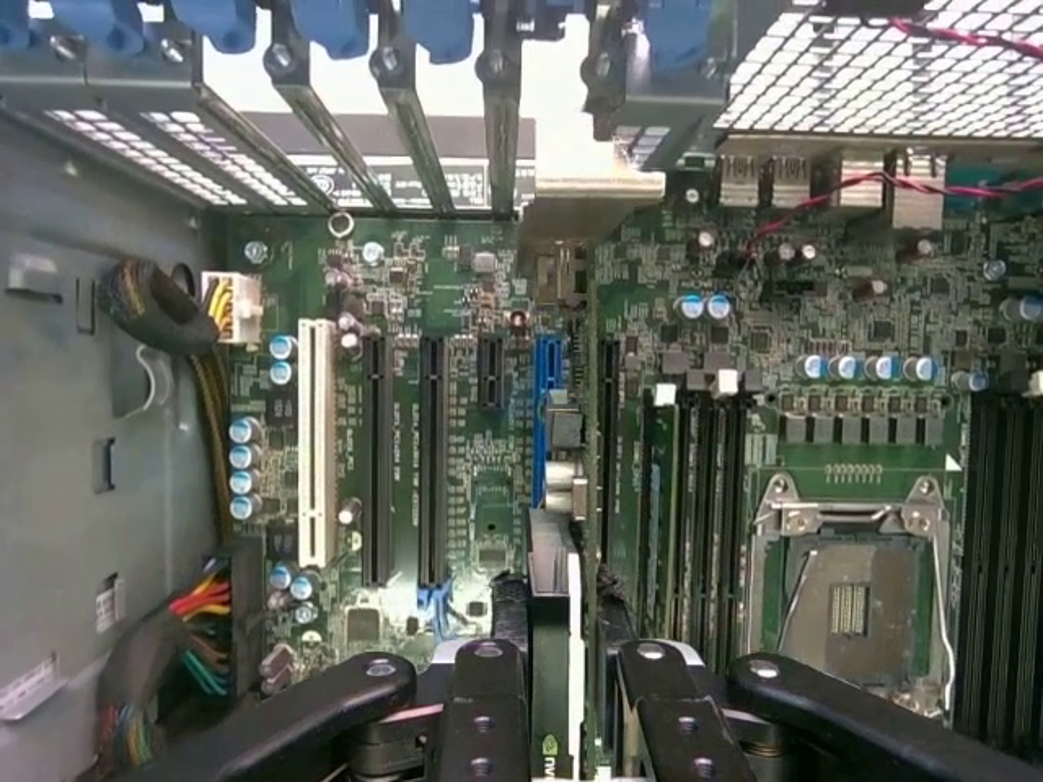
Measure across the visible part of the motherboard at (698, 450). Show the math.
Physical size ≈ 27.2 cm
Opposite edges: (232, 432), (972, 461)
Size in the image = √((972 − 232)² + (461 − 432)²) = 741 px
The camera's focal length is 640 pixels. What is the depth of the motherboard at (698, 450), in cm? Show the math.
Depth = focal length × physical size / size in the image = 640 × 27.2 / 741 = 23.5 cm
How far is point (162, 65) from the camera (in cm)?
12.0
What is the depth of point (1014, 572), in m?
0.242
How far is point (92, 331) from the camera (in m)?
0.167
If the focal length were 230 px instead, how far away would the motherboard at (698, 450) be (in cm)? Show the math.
Depth = focal length × physical size / size in the image = 230 × 27.2 / 741 = 8.4 cm
